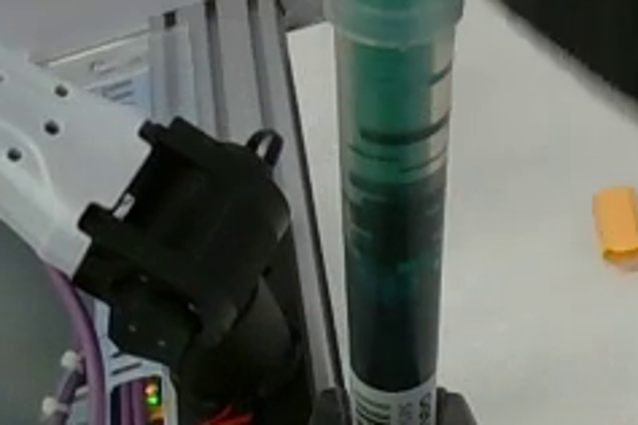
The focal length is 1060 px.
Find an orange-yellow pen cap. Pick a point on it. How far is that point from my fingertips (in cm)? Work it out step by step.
Where the fingertips would meet: at (401, 424), depth ~ 14.9 cm
Orange-yellow pen cap: at (620, 219), depth ~ 53.4 cm
Ahead = object depth - fingertip depth = 53.4 - 14.9 = 38.5 cm
Right of the fingertips ~ 10.6 cm
Down from the fingertips ~ -5.0 cm
Distance = sqrt(ahead**2 + right**2 + down**2) = sqrt(38.5**2 + 10.6**2 + (-5.0)**2) = 40.2 cm
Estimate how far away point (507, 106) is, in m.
0.618
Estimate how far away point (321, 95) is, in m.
0.661
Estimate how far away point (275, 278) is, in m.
0.569
